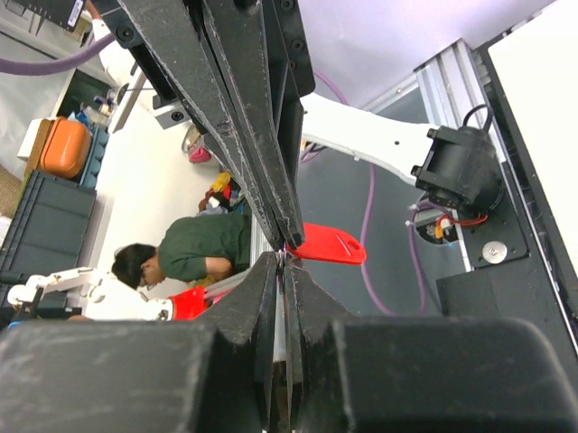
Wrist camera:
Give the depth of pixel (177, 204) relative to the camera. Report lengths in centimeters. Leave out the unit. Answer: 248.1
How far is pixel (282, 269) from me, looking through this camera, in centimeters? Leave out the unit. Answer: 12.9
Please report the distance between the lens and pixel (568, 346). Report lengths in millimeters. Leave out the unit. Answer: 375
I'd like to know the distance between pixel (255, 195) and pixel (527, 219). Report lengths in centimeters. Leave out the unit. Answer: 45.0
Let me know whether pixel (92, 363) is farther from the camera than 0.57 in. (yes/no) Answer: yes
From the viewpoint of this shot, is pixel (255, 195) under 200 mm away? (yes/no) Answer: yes
